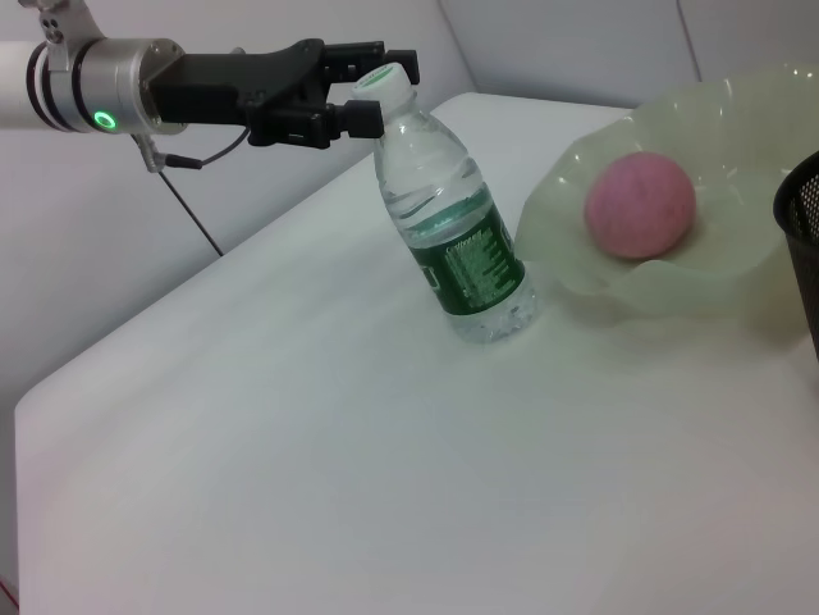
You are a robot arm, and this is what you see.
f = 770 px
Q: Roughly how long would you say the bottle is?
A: Best guess, 18.0 cm.
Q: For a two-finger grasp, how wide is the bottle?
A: Best guess: 5.8 cm.
